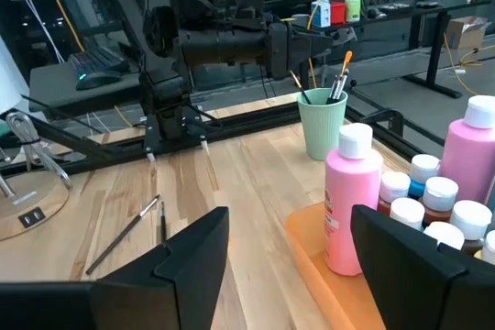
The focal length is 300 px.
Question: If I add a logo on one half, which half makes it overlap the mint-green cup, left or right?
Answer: Right

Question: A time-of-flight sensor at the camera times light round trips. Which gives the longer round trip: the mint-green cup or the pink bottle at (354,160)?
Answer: The mint-green cup

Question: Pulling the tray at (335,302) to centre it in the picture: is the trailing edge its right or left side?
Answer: Right

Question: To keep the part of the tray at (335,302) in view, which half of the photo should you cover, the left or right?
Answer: Left

